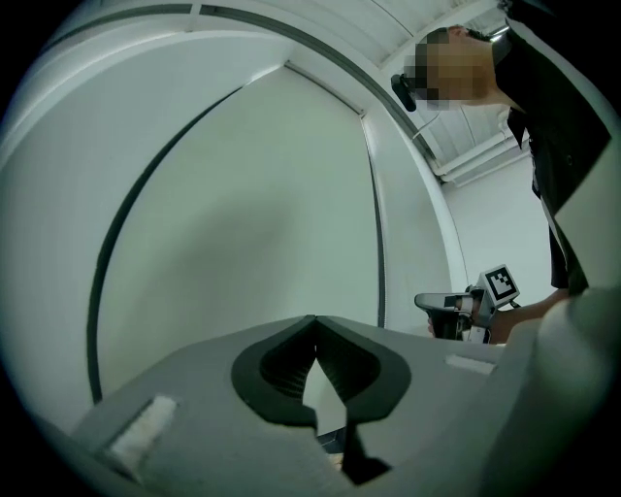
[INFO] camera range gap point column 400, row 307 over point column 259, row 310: 14.4 cm.
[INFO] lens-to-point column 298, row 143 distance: 47.2 cm.
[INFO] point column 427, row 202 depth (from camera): 42.8 cm.
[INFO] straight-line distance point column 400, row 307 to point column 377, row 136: 95.5 cm.
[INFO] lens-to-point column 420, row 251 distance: 41.8 cm.
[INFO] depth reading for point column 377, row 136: 74.5 cm.
